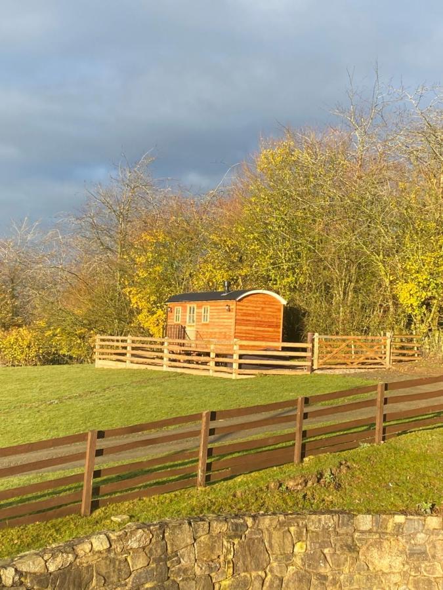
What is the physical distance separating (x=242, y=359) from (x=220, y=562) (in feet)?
42.9

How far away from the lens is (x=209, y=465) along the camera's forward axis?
771 cm

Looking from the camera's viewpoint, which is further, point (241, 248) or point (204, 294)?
point (241, 248)

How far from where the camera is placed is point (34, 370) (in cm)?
2516

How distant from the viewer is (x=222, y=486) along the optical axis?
769 cm

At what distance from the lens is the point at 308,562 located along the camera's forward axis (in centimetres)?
708

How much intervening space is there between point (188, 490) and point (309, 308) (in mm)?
20558

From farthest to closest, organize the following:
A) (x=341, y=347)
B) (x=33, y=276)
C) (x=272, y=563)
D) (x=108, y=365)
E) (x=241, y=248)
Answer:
1. (x=33, y=276)
2. (x=241, y=248)
3. (x=108, y=365)
4. (x=341, y=347)
5. (x=272, y=563)

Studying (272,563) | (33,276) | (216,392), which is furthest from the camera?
(33,276)

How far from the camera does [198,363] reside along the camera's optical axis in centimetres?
2358

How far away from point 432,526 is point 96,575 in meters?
4.35

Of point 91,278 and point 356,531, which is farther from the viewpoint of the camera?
point 91,278

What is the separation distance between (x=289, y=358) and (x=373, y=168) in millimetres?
9316

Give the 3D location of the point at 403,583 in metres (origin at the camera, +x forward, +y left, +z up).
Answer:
(7.27, -2.40, -3.81)

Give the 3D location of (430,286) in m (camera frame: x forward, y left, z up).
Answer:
(21.81, -8.26, 0.35)

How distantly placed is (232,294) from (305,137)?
11407 mm

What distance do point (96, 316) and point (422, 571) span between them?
88.8ft

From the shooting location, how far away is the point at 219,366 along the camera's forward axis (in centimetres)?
2012

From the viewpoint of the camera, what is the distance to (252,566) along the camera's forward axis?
684 cm

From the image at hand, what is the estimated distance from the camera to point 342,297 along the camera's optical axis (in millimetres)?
26281

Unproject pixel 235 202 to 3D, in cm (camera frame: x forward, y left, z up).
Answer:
(3488, -91, 587)

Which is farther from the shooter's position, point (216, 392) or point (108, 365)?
point (108, 365)

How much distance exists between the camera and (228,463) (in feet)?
25.8
